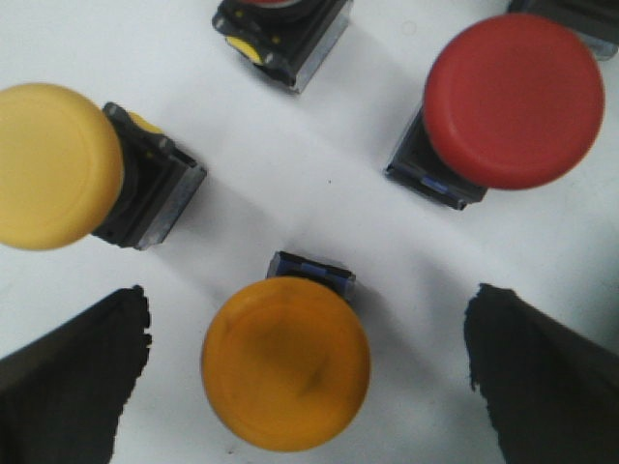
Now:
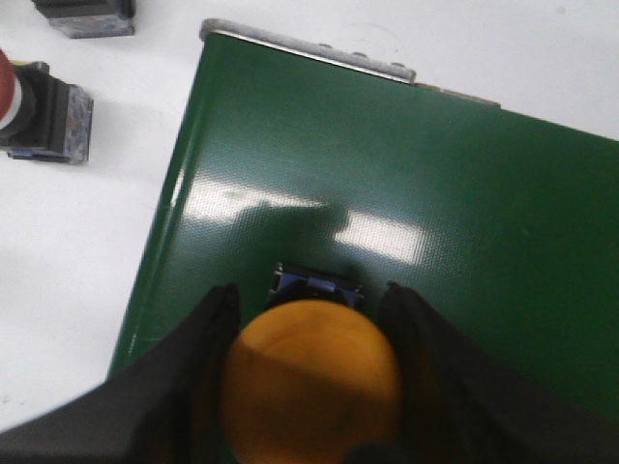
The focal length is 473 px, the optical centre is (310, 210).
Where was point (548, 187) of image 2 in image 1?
out of view
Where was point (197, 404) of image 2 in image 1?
on the gripper
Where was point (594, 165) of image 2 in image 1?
out of view
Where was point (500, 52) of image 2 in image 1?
out of view
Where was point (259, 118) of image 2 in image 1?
out of view
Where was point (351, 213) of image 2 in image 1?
out of view
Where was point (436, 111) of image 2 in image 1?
out of view
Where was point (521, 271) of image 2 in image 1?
out of view
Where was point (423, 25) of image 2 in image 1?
out of view
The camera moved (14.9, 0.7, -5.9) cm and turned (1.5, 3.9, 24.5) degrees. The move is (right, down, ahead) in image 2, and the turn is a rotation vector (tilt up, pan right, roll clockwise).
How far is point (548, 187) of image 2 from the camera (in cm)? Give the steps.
In image 1: out of view, so can't triangulate
Depth by eye ≈ 17.0 cm
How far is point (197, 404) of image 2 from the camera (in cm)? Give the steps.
In image 1: it moves with the camera, so can't triangulate
Depth by eye ≈ 8.5 cm
